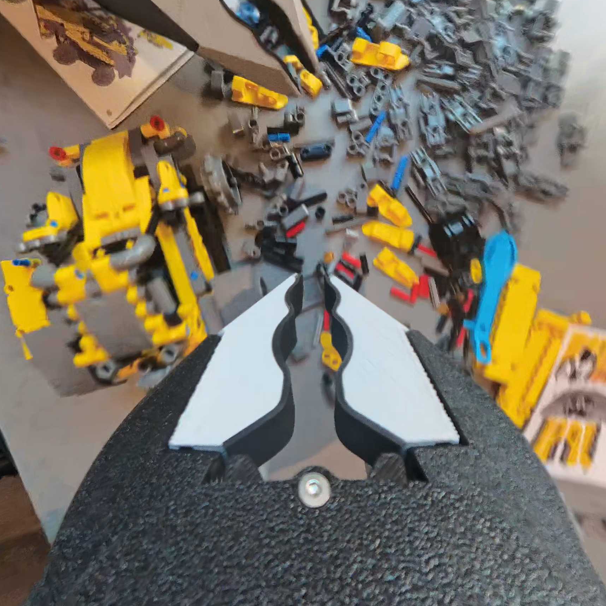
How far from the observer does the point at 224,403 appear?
72mm

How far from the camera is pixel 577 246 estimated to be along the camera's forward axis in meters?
0.22

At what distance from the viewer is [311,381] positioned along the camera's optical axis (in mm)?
229

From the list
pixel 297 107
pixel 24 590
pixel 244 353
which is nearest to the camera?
pixel 244 353

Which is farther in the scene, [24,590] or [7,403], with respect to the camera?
[24,590]

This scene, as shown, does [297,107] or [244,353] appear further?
[297,107]

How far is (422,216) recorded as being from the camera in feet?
0.72

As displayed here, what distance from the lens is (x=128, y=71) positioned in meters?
0.21

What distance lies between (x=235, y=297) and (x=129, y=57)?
194 millimetres

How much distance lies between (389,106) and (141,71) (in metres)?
0.18

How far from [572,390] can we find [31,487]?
1.444 feet

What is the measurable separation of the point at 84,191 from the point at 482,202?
10.59 inches

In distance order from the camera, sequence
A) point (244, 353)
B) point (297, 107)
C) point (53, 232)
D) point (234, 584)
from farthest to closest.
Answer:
point (297, 107), point (53, 232), point (244, 353), point (234, 584)

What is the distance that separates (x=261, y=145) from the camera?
0.21 metres

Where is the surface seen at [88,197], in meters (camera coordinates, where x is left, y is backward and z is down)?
(0.120, -0.168, -0.059)

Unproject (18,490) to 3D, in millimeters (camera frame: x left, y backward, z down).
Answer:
(914, -956, 604)

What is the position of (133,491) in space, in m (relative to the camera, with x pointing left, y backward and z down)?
(0.032, -0.056, 0.036)

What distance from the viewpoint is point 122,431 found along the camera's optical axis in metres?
0.07

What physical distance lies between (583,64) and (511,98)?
0.06 meters

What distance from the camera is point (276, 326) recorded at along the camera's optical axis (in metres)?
0.10

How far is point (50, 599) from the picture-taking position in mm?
44

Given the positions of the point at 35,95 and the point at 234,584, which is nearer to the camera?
the point at 234,584

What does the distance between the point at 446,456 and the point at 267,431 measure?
40mm
